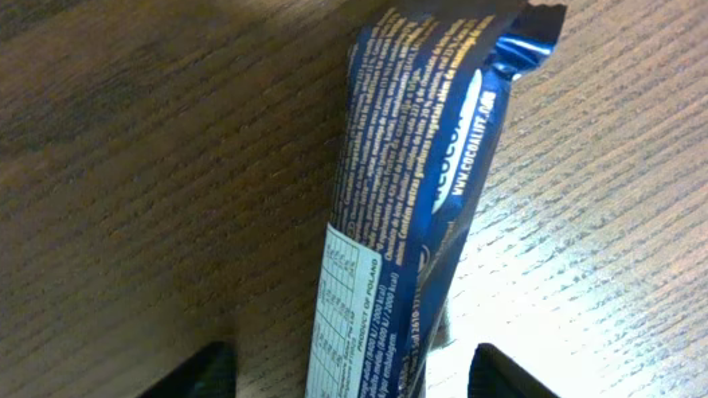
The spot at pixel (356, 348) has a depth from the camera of 7.7 cm.
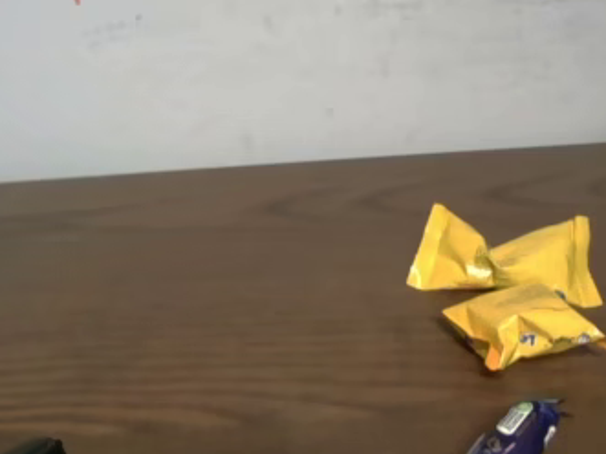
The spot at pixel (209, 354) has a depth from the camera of 36.9 cm.
